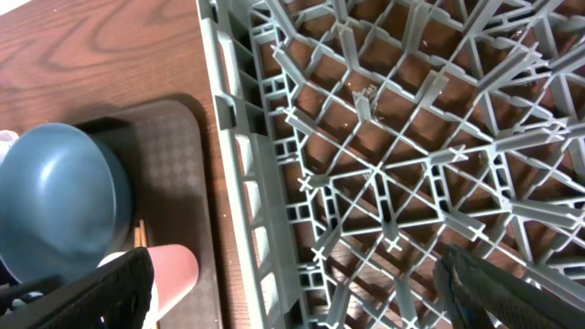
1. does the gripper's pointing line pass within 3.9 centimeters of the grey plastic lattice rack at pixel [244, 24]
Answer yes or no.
no
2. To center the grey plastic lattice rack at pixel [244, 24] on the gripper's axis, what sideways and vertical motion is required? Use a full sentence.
It's 4.9 centimeters left and 7.5 centimeters up in the gripper's frame.
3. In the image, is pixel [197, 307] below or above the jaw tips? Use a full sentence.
In the image, pixel [197, 307] is below the jaw tips.
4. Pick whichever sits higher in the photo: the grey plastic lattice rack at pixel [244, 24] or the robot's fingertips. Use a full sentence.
In the photo, the grey plastic lattice rack at pixel [244, 24] appears higher than the robot's fingertips.
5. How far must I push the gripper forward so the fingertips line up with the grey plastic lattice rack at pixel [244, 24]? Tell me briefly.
27.1 centimeters.
